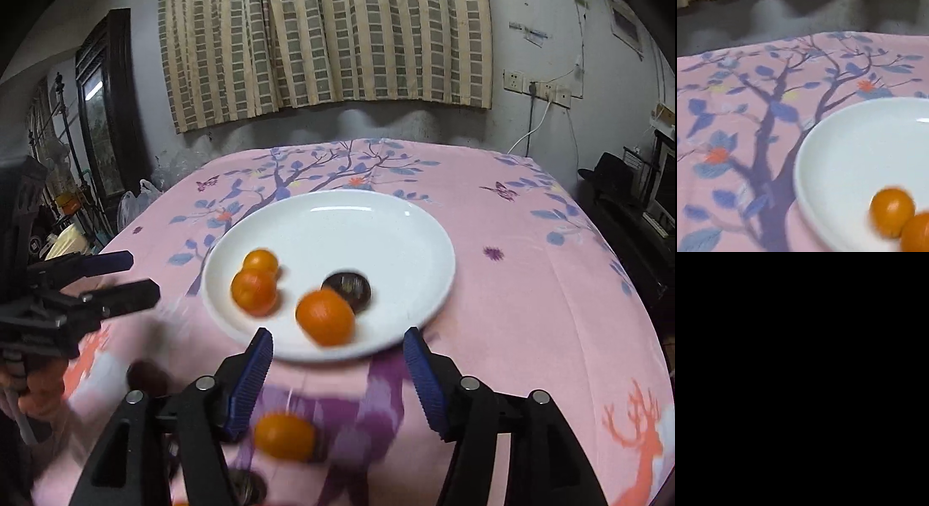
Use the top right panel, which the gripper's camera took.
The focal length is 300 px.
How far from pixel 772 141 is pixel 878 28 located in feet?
2.886

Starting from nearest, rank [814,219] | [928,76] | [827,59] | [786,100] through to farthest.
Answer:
[814,219], [786,100], [928,76], [827,59]

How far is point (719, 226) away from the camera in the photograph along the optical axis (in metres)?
0.240

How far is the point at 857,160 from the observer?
0.944 feet

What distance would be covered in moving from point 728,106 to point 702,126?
0.049 metres

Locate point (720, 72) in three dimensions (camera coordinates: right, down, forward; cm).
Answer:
(-14.5, -9.5, 49.6)

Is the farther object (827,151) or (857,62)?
(857,62)

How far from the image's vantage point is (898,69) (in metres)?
0.488

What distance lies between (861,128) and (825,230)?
152 mm

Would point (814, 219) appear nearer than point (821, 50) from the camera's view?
Yes

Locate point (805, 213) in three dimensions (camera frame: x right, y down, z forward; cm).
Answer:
(0.1, 6.1, 20.3)

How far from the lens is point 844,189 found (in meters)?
0.259

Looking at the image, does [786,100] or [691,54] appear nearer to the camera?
[786,100]

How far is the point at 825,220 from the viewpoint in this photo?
0.212 metres

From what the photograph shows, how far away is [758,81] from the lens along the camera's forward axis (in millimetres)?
452

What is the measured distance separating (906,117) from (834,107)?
0.314ft

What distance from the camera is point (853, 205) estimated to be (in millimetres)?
242

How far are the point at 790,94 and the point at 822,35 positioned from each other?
0.240 metres

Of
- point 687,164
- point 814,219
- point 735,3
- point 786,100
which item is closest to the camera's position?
point 814,219

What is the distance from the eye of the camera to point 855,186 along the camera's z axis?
26.1 centimetres

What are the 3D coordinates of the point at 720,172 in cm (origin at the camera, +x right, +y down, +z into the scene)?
(-8.6, 4.4, 29.6)

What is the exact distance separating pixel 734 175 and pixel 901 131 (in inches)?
7.39

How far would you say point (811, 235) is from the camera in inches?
8.63
